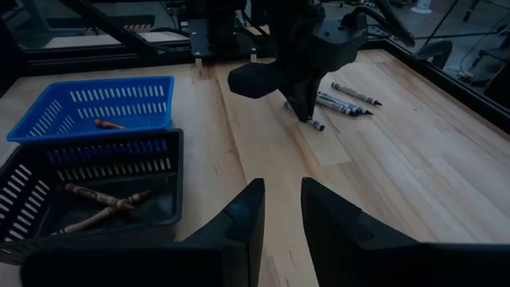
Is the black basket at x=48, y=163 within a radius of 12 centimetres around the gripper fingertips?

No

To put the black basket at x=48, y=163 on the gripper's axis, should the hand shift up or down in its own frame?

Down

